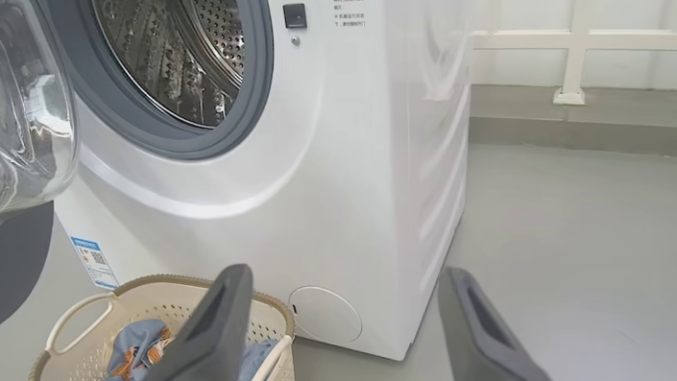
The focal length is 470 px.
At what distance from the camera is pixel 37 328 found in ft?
2.611

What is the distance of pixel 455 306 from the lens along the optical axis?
0.096 metres

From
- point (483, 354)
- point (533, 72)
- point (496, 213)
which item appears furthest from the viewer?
point (533, 72)

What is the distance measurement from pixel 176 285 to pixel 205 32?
45.3 centimetres

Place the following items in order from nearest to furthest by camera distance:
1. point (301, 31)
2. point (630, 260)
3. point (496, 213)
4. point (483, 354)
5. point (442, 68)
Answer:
point (483, 354) → point (301, 31) → point (442, 68) → point (630, 260) → point (496, 213)

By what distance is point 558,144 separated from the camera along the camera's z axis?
1171 mm

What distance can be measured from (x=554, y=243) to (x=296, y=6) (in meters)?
0.638

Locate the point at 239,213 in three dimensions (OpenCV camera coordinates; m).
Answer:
(-0.126, 0.029, 0.595)

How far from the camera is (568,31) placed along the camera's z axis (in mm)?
1203

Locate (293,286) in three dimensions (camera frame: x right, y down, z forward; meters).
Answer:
(-0.062, 0.129, 0.625)

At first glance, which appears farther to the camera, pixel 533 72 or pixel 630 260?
pixel 533 72

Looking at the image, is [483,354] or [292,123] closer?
[483,354]

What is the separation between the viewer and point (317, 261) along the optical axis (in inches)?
22.93

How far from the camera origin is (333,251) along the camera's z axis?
56.4 centimetres

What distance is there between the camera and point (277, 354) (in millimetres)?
486

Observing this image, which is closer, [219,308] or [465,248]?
[219,308]

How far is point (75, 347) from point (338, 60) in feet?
1.585

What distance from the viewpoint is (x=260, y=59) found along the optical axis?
1.635 ft

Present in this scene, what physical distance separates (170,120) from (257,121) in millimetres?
195

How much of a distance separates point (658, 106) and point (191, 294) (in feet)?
3.821

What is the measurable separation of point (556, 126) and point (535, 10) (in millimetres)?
314

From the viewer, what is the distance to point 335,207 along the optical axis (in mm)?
529

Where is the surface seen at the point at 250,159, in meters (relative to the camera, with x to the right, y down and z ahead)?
(-0.107, -0.036, 0.569)
